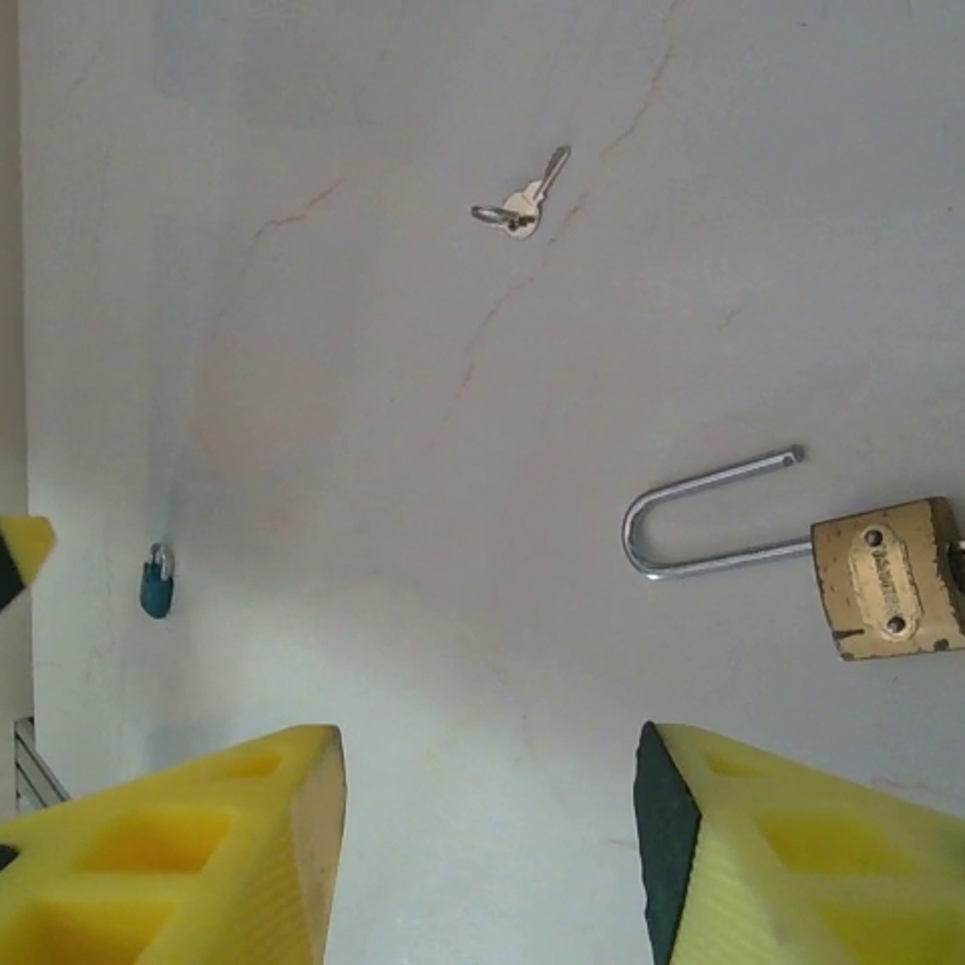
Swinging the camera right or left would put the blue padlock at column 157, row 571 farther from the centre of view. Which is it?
Right.
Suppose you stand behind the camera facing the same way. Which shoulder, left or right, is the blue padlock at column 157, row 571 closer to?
Left.
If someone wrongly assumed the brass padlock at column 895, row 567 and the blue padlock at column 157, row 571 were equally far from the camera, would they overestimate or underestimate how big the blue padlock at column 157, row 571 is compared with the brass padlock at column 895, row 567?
Underestimate.
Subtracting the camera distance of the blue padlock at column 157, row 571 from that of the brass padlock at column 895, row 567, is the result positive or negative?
Negative.
